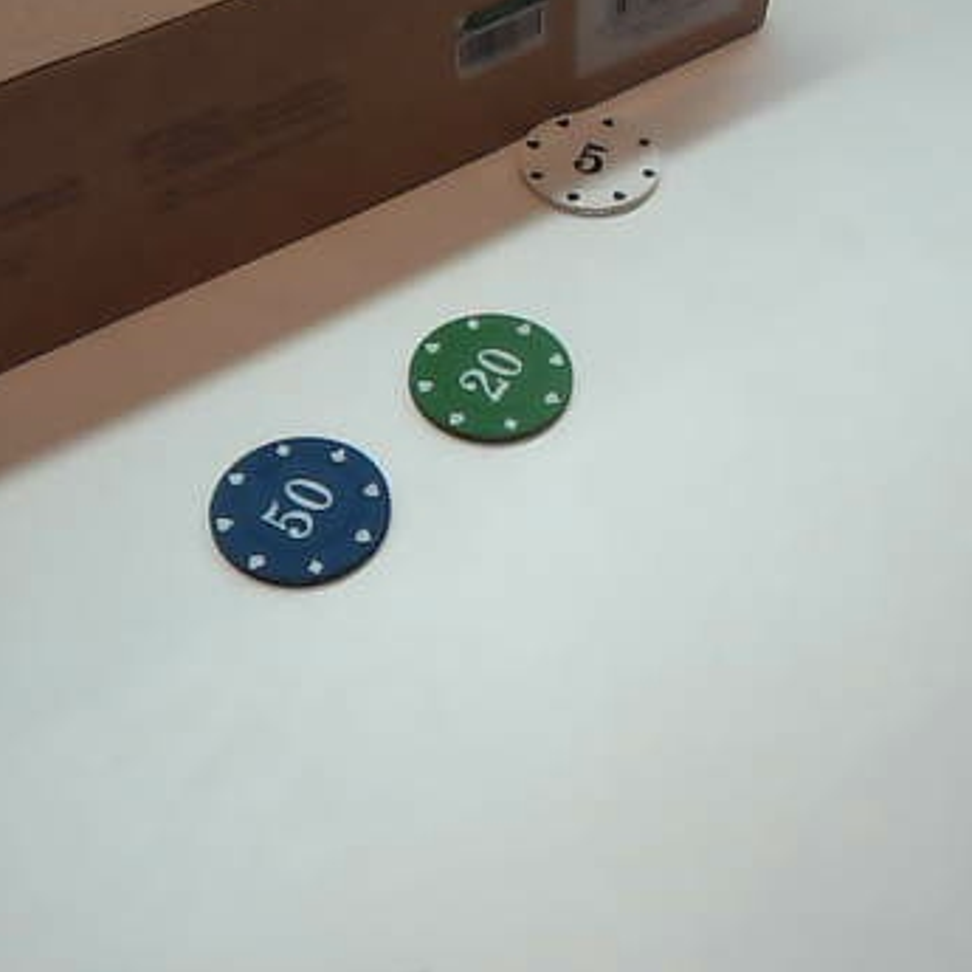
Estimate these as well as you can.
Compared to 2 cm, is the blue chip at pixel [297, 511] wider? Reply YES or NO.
YES.
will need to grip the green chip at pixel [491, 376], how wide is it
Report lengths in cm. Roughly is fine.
4 cm.
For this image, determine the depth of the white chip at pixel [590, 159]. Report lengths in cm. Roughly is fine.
34 cm.
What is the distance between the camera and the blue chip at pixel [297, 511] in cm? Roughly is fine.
27 cm.
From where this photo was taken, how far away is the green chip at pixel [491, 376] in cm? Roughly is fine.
30 cm.
